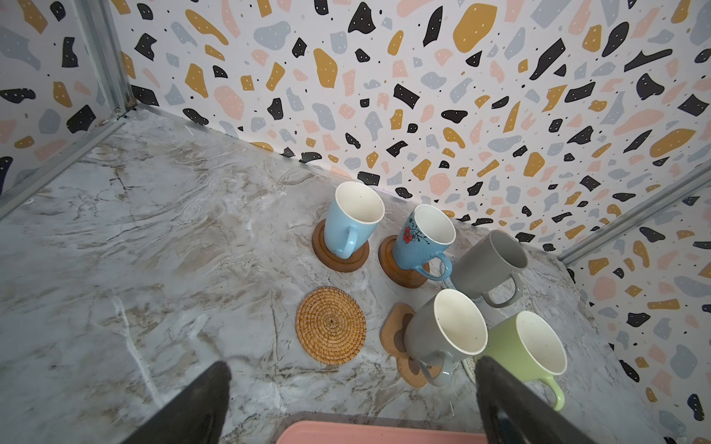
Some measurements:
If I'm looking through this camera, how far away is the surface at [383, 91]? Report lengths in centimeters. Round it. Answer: Its depth is about 48 centimeters.
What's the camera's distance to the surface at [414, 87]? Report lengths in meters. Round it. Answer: 0.47 meters from the camera.
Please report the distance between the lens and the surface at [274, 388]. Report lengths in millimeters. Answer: Close to 298 millimeters.
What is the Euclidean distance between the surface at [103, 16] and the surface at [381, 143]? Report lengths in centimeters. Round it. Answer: Close to 51 centimeters.
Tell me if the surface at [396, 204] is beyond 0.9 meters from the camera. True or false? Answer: False.
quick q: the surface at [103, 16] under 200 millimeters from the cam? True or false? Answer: False.
